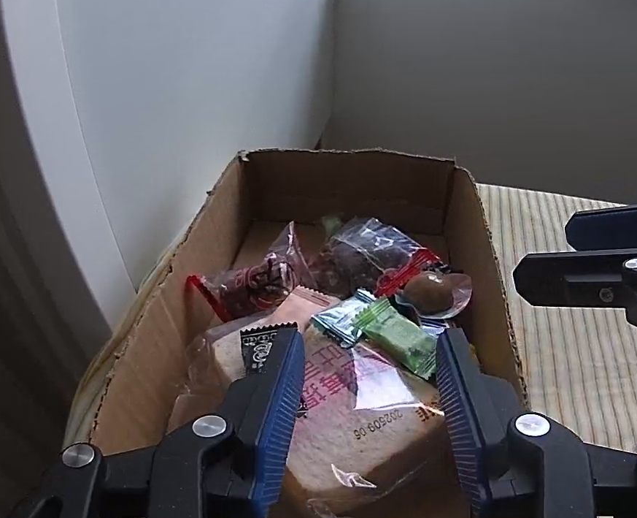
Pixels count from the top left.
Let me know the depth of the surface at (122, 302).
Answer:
around 25.6 cm
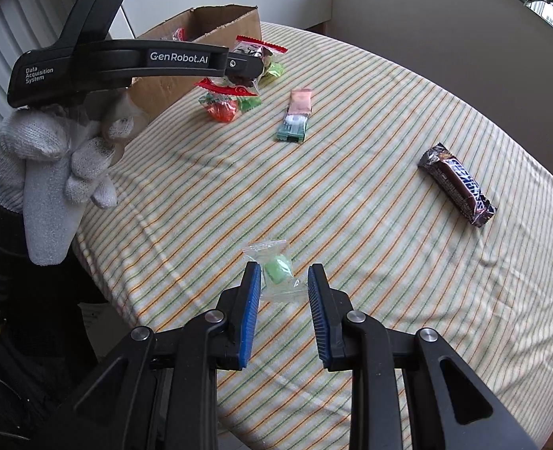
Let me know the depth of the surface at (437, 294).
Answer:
around 14.0 cm
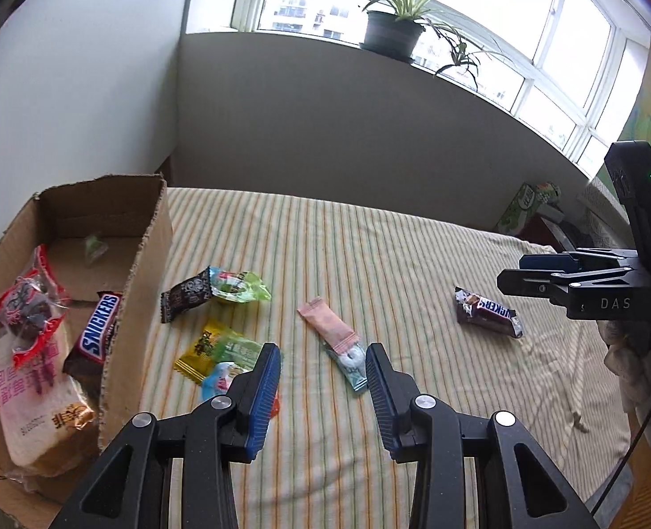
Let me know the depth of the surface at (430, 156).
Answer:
around 69.8 cm
